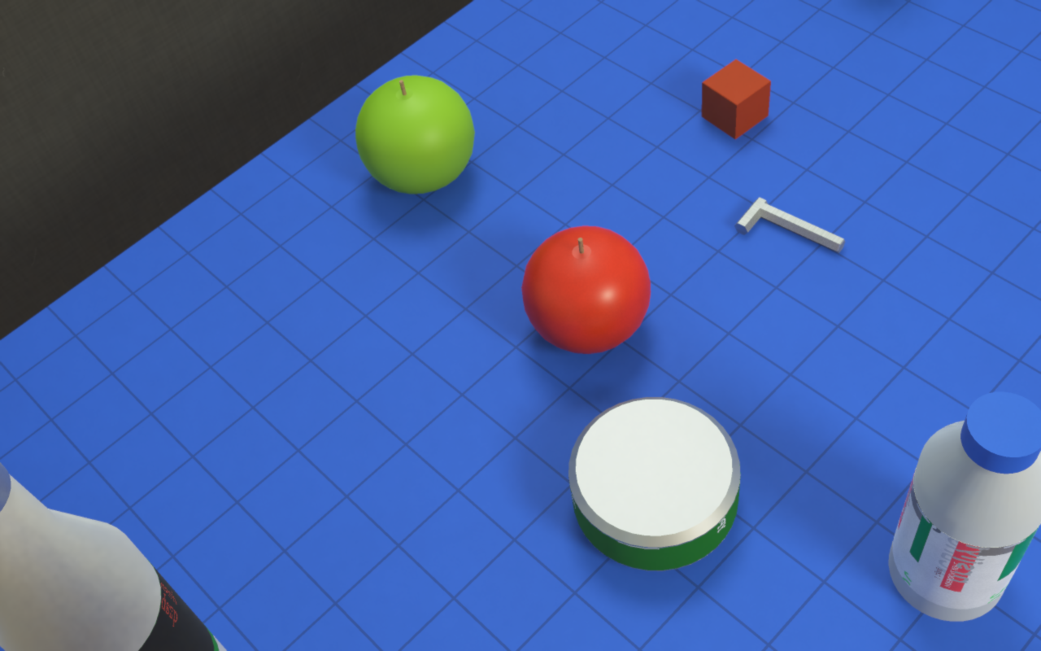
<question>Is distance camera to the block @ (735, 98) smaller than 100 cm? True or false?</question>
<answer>True.</answer>
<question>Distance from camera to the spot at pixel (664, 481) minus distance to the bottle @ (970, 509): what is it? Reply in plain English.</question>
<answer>9.7 cm behind.</answer>
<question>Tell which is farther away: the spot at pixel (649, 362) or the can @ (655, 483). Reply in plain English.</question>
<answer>The spot at pixel (649, 362) is further.</answer>
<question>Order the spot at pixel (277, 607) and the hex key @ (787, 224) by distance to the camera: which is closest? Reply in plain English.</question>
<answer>Looks like the spot at pixel (277, 607).</answer>
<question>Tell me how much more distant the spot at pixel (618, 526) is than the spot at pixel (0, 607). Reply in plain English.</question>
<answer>Estimated 13.3 cm.</answer>
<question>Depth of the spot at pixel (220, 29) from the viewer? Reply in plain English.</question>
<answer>Maybe 114.8 cm.</answer>
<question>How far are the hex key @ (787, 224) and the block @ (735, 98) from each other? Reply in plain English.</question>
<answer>Somewhere around 9.2 cm.</answer>
